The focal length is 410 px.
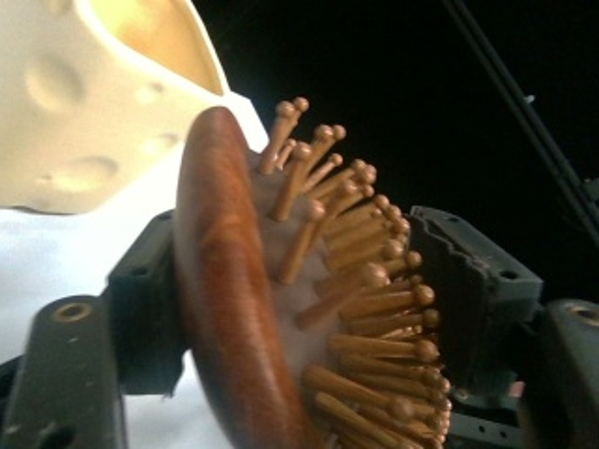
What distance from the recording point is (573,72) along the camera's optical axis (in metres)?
0.965

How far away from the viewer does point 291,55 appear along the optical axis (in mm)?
1269

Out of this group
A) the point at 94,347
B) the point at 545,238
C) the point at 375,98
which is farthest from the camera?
the point at 375,98

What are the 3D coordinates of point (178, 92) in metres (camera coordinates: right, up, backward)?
(-0.047, 0.052, -0.155)

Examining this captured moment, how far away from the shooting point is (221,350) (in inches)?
2.62

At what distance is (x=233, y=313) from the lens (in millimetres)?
68

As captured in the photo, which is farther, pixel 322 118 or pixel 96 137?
pixel 322 118

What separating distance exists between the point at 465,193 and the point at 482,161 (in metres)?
0.086

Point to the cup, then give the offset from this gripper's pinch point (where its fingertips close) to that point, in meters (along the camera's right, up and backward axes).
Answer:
(70,103), offset (-0.082, 0.049, -0.023)

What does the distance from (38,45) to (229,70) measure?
1.339 metres

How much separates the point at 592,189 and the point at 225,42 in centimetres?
112.4

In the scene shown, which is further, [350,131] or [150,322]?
[350,131]

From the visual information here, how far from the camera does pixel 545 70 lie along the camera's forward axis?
986 mm

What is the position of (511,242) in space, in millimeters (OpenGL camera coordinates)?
(507, -43, -1018)

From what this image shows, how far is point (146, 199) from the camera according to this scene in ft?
0.899

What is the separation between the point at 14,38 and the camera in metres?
0.131

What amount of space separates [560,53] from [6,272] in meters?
1.158

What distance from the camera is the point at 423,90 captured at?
3.613ft
